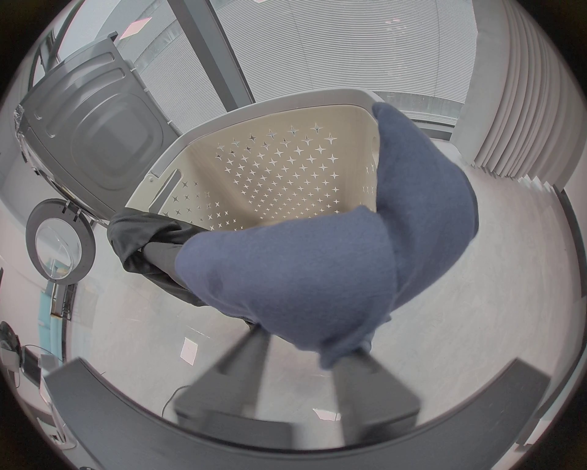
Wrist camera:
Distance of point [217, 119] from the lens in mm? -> Approximately 233 millimetres
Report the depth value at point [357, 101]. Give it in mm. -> Approximately 156 millimetres
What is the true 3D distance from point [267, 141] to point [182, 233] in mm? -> Approximately 215 millimetres
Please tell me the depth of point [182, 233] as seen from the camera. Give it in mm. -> Approximately 216 millimetres
